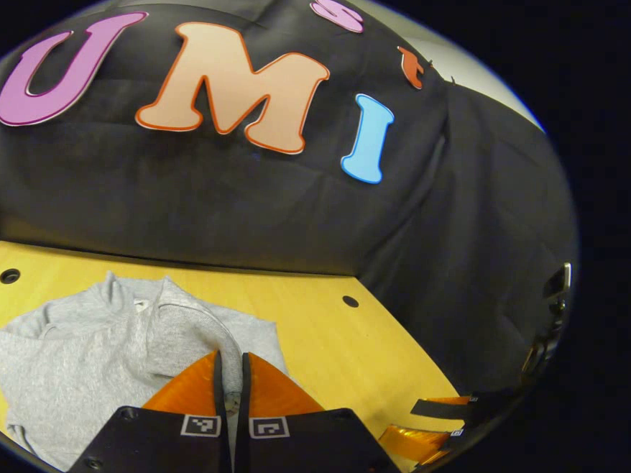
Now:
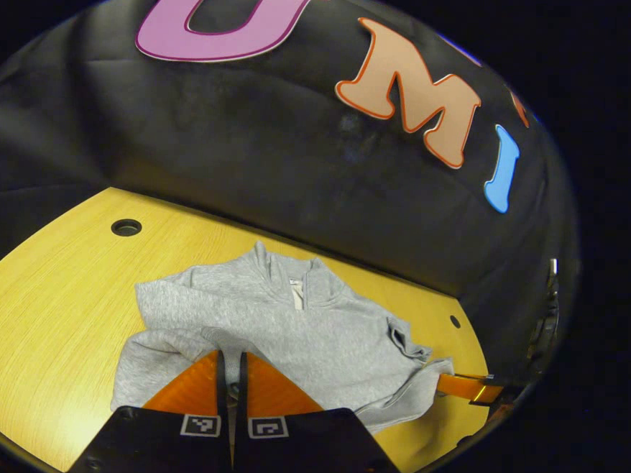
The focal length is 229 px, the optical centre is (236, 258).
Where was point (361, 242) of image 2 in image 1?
[208, 249]
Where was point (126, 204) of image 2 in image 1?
[11, 255]
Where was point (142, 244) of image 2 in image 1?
[21, 289]
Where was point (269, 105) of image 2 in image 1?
[90, 147]
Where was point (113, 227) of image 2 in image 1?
[1, 277]
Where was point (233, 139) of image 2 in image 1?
[68, 185]
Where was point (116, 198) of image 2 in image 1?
[3, 251]
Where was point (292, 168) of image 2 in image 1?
[119, 198]
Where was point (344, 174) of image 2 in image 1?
[167, 191]
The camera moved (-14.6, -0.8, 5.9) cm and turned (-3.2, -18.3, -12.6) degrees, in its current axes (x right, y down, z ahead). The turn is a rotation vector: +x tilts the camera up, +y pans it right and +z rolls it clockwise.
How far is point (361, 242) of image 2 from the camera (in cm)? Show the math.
Match in image 1: (208, 249)
Lens distortion: too large to triangulate
Estimated depth: about 40.7 cm
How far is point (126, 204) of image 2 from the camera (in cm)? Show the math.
Match in image 1: (11, 255)
Lens distortion: too large to triangulate
Estimated depth: about 40.1 cm
